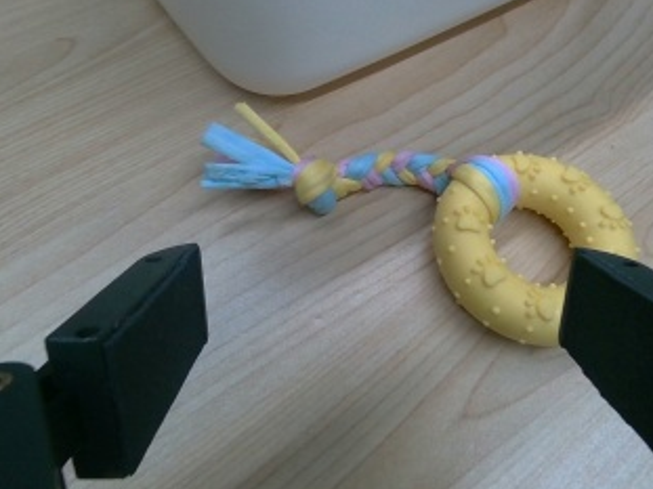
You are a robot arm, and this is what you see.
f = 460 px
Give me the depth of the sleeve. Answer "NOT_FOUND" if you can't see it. NOT_FOUND
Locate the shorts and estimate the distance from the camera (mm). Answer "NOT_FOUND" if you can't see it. NOT_FOUND
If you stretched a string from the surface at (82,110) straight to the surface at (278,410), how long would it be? About 144 millimeters.
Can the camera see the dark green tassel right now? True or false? False
